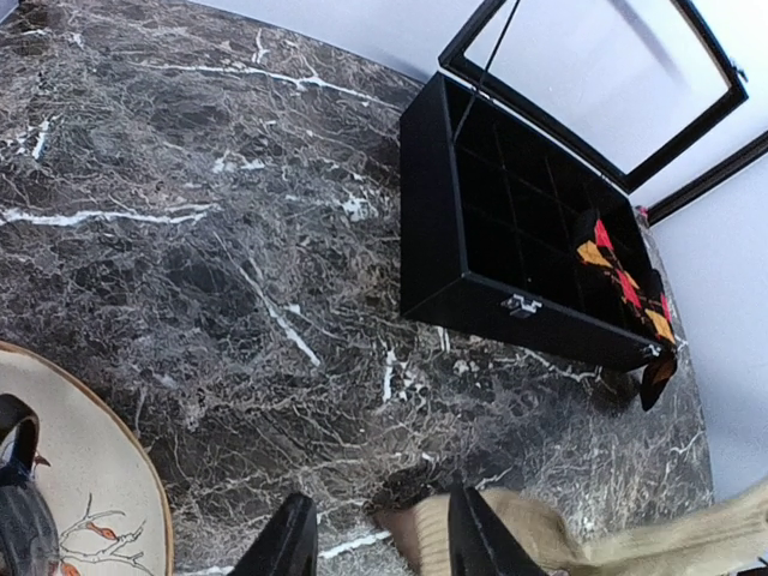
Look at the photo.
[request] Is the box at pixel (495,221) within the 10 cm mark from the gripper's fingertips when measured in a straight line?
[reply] No.
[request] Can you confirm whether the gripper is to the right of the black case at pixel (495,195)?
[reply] No.
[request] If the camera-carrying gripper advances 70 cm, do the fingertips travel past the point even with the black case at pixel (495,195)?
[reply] Yes.
